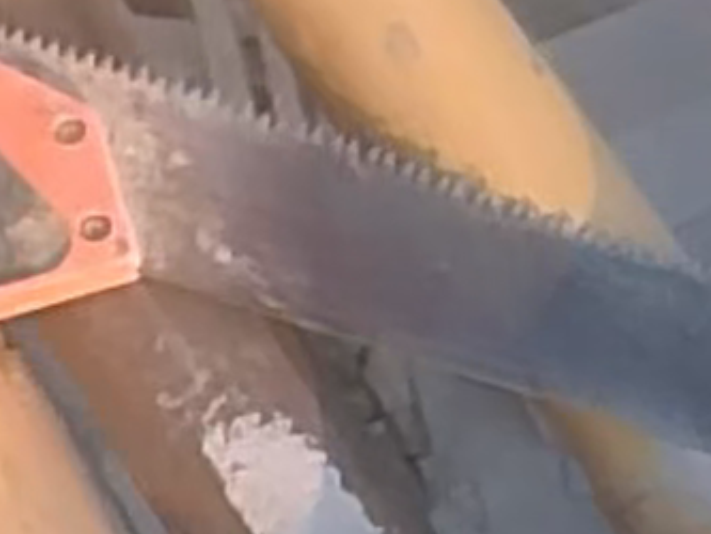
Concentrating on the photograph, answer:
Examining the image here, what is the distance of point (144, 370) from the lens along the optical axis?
23.44 inches

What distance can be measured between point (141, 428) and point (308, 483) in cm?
6.3

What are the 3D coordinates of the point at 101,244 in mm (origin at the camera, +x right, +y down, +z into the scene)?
(-88, -8, 586)

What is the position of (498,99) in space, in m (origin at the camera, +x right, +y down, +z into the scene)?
(0.055, -0.064, 0.630)

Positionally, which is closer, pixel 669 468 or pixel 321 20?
pixel 669 468

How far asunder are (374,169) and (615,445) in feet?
0.439

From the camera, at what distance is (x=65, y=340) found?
0.605 meters

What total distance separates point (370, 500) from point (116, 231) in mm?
130

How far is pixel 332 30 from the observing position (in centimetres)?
63.5

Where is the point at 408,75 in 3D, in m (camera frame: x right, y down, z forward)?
(0.020, -0.073, 0.630)

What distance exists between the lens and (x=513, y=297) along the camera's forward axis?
0.594 m

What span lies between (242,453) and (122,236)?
3.43 inches

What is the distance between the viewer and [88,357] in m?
0.603

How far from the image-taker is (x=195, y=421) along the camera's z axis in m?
0.591

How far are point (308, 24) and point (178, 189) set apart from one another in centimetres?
8.7

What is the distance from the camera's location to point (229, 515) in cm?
58.4

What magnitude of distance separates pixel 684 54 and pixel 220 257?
2.121 meters

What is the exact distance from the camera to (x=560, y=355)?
588 millimetres

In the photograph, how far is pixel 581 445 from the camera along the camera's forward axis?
0.584 meters
